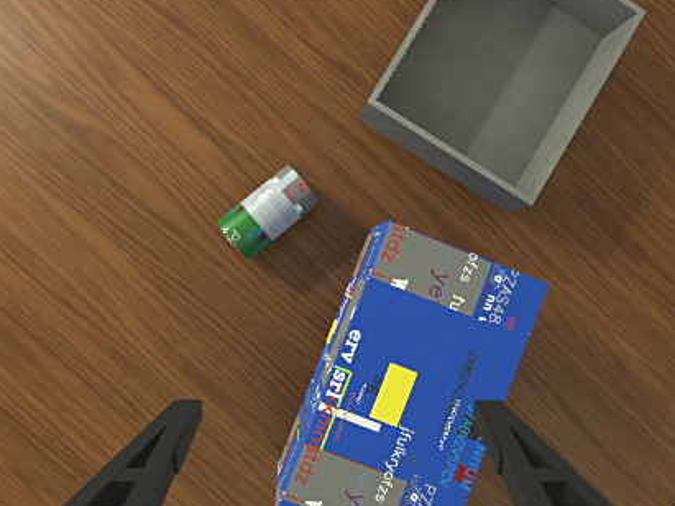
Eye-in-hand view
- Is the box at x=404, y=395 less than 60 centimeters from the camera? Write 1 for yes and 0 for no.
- 1
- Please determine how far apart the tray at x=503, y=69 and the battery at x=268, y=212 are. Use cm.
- approximately 20.0 centimeters
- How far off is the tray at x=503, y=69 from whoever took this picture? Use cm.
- approximately 41.4 centimeters
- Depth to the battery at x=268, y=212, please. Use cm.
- approximately 36.9 centimeters
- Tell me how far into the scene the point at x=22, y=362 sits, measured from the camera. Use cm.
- approximately 38.6 centimeters
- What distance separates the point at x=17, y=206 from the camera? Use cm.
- approximately 38.8 centimeters
